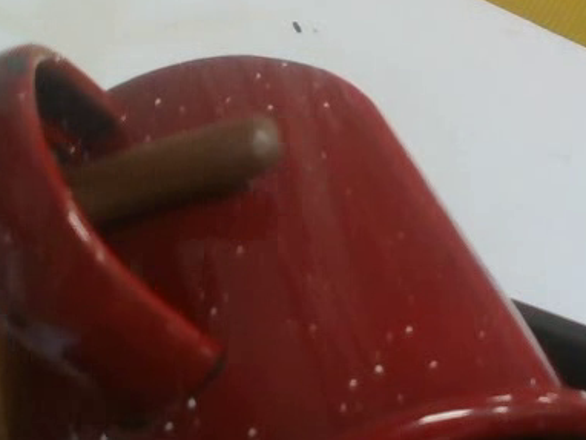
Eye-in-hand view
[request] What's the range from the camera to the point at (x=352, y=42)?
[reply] 438 mm.
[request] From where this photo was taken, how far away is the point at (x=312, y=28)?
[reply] 436 mm.
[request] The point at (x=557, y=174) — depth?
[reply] 416 mm.
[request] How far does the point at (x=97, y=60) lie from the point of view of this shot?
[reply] 383 mm.
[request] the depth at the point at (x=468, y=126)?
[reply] 421 mm.
